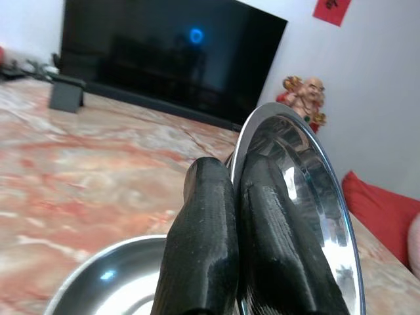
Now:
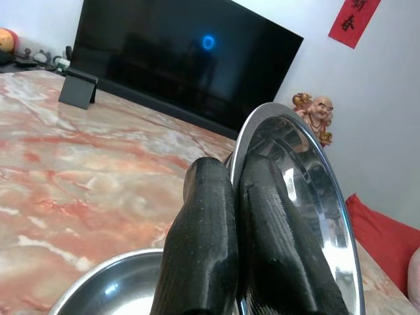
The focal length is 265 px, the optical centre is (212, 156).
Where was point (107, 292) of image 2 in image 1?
[104, 278]
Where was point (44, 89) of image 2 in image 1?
[32, 97]
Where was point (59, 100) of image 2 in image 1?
[48, 107]
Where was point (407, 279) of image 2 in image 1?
[407, 248]
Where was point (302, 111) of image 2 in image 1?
[294, 95]
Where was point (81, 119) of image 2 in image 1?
[72, 122]
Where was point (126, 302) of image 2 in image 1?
[124, 285]
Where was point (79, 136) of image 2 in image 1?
[71, 139]
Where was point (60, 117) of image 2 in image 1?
[51, 122]
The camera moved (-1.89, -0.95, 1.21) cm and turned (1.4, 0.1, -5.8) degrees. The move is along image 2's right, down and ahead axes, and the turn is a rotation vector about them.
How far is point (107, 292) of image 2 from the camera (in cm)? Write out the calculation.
In image 1: (104, 278)
Lens distortion: small
Corrected for the turn = (104, 278) rotated by (-1.4, -0.1, 5.8) degrees = (90, 274)
Disparity in y = 274 - 292 = -18 px
Pixels from centre = 274 - 156 = 118 px
Depth = (focal length · move down - pixels from centre · move ahead) / disparity = (265 · (-0.95) - 118 · 1.21) / (-18) = (-251.75 - 142.78) / (-18) = -394.53 / (-18) = 21.9 cm
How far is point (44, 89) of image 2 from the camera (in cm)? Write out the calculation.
In image 1: (32, 97)
Lens distortion: small
Corrected for the turn = (32, 97) rotated by (-1.4, -0.1, 5.8) degrees = (39, 86)
Disparity in x = 39 - 44 = -5 px, too small to triangulate
Depth ≈ 64.7 cm
